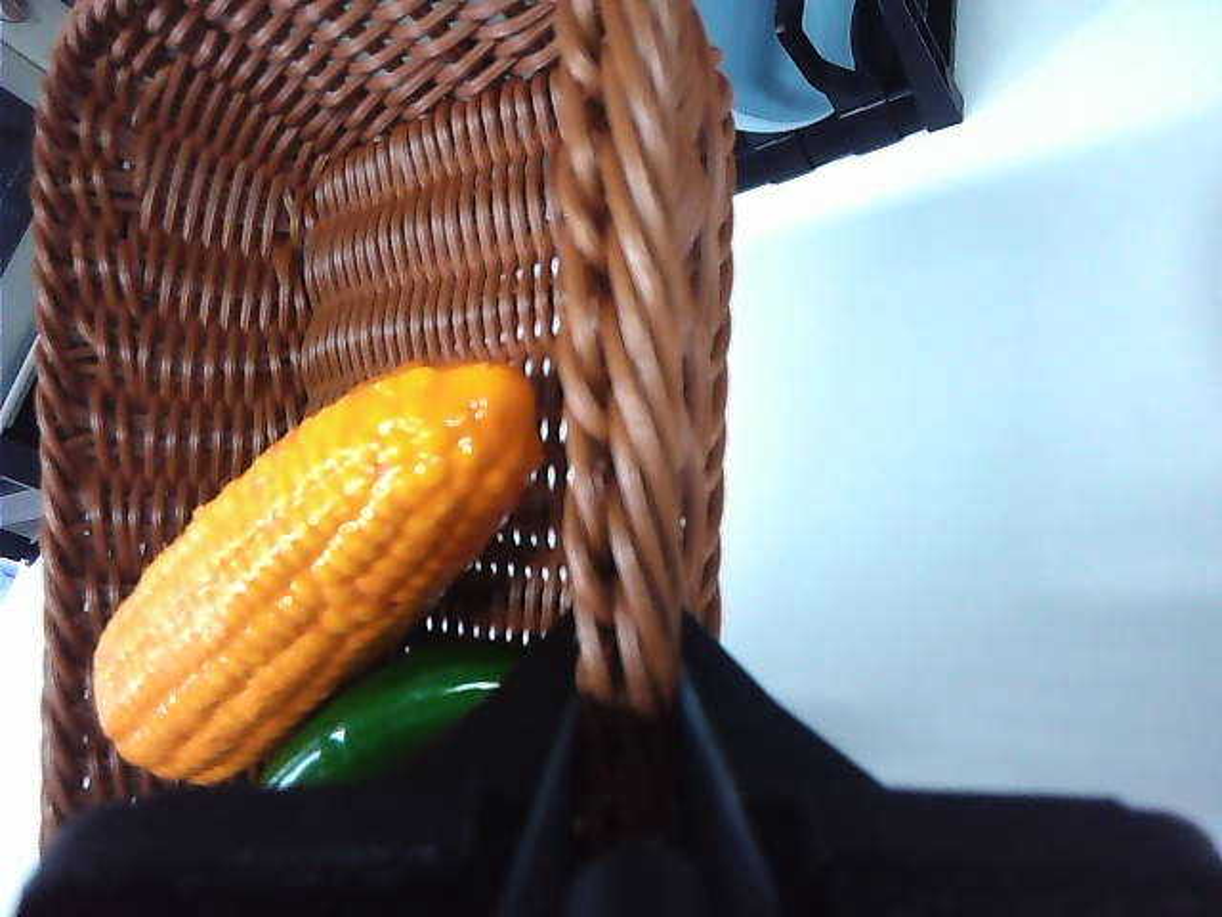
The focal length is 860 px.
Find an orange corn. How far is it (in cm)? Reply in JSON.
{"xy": [316, 572], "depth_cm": 15.5}
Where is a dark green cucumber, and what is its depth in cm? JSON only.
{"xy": [390, 711], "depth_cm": 16.2}
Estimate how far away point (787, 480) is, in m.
0.379
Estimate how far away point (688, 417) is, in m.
0.114
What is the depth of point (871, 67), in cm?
41.1
